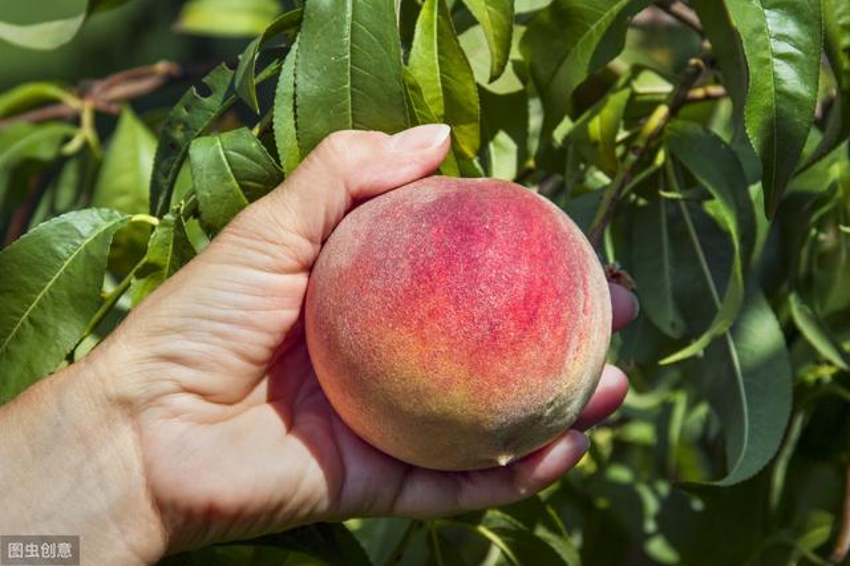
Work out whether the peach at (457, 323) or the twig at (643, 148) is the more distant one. twig
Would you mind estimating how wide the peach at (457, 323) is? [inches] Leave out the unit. 3.1
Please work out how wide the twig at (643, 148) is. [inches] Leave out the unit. 0.2
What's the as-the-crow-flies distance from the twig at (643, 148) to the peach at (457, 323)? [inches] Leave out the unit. 5.3
